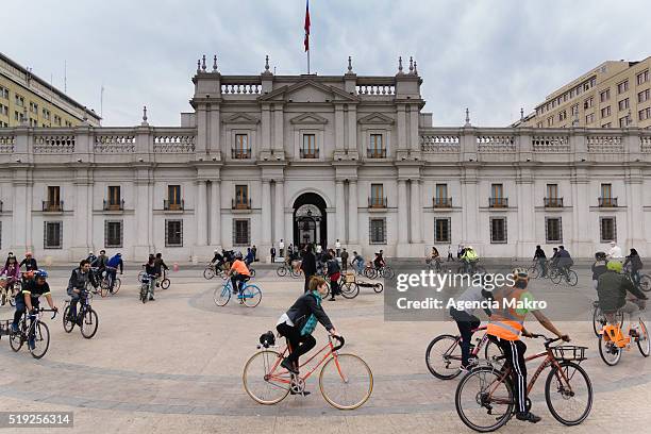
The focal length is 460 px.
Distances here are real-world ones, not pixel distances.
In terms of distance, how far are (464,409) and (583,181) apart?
39.0m

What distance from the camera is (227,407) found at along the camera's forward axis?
20.7ft

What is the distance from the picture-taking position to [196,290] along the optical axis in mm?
19266

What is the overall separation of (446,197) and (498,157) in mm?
5573

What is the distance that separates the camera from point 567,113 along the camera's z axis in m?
76.1

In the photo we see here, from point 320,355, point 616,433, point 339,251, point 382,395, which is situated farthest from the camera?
point 339,251

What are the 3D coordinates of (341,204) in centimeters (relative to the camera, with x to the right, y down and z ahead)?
(135, -100, 3738)

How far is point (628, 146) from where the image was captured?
1535 inches

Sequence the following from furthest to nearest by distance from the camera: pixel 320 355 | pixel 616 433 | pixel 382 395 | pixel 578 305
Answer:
pixel 578 305 > pixel 320 355 > pixel 382 395 > pixel 616 433

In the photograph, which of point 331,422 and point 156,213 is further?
point 156,213

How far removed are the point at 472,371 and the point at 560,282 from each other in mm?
18884

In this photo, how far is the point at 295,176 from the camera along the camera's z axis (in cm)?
3772

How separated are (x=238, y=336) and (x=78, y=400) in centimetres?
427

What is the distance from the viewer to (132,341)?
397 inches

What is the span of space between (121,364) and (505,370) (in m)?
6.61

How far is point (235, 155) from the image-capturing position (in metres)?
37.8

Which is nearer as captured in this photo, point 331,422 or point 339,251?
point 331,422

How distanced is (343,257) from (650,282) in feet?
45.4

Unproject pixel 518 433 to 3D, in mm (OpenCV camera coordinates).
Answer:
(2304, 2583, 5465)

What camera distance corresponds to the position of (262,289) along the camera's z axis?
1942 cm

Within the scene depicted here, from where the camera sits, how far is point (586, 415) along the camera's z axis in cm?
572

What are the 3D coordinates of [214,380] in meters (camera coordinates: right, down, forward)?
(-1.82, 2.68, 7.52)

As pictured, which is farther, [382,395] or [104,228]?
[104,228]
